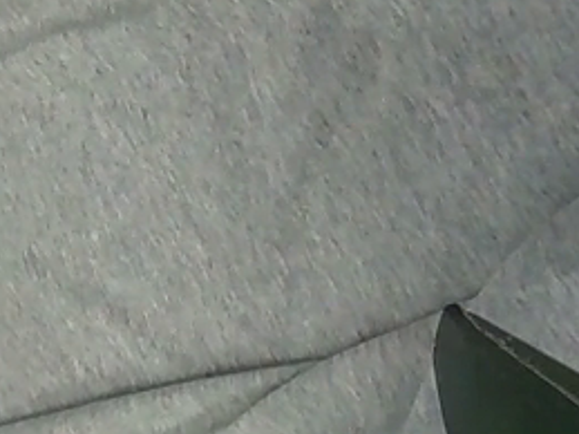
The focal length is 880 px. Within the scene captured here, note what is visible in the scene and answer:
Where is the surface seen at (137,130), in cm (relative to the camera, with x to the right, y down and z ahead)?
(-5.2, -2.9, 29.2)

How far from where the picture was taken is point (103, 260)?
1.002ft

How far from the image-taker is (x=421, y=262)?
0.249m

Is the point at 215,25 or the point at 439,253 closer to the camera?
the point at 439,253

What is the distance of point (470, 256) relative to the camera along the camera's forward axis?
0.793ft

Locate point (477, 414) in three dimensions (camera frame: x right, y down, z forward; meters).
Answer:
(0.028, 0.029, 0.134)

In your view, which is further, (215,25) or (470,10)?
(215,25)

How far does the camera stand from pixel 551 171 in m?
0.229

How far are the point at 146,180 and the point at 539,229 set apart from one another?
0.422 feet

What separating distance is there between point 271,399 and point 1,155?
14.1cm

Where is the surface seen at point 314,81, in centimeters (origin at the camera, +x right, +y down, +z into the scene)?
(0.7, -4.0, 25.8)

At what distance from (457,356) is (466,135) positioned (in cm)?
10.6

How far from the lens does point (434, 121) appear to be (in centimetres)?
24.2

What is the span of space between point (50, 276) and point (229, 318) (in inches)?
3.13

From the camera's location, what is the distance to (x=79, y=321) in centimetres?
31.5

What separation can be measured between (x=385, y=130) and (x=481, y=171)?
0.029 meters

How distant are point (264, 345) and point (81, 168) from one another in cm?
9.2

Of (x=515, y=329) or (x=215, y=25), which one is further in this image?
(x=215, y=25)

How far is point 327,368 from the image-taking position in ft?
0.873

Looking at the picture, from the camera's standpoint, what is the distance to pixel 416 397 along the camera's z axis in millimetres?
253

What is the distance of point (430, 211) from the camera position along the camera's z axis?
0.245 metres
